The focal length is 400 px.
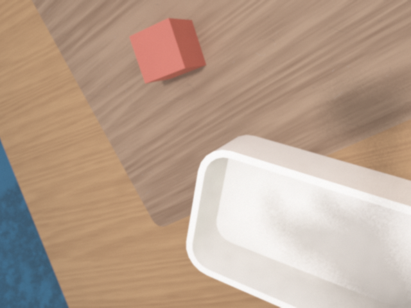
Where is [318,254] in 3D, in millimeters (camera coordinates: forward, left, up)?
(411, -116, -103)

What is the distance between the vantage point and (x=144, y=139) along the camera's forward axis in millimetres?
471

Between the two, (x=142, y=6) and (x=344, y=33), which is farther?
(x=142, y=6)

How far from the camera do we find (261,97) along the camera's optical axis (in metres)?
0.397

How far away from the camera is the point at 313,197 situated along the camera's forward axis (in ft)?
1.306

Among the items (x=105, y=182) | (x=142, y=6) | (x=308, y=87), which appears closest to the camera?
(x=308, y=87)

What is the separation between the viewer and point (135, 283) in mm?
538

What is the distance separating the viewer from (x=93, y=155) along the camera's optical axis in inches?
20.15

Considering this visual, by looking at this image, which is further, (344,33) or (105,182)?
(105,182)

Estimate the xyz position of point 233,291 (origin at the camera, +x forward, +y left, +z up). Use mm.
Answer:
(473, -33, -163)

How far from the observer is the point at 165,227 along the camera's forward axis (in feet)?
1.612

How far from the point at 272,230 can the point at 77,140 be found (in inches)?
10.70

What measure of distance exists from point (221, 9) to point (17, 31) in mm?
284

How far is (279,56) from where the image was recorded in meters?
0.380

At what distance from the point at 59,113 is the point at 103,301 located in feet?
0.892

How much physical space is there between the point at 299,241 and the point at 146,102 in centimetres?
22.6

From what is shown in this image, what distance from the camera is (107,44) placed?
1.505ft
